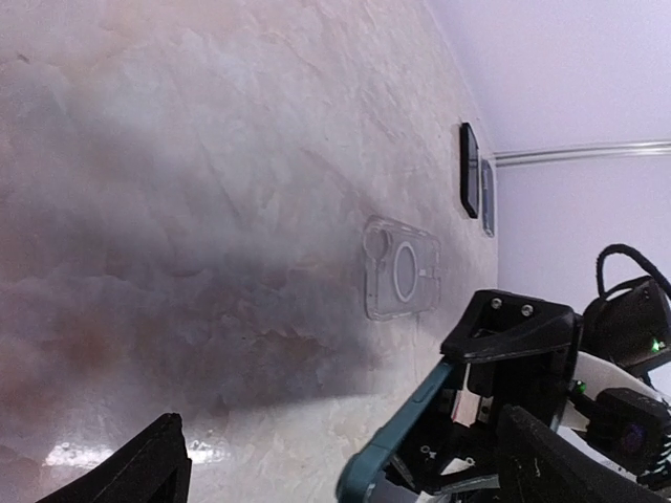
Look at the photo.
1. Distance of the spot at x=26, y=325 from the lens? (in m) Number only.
0.089
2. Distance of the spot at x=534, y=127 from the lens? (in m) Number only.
0.771
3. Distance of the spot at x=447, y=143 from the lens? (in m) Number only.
0.484
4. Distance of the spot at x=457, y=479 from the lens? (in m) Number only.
0.166
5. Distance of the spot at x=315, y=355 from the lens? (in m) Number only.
0.218
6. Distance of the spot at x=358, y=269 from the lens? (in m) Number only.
0.263
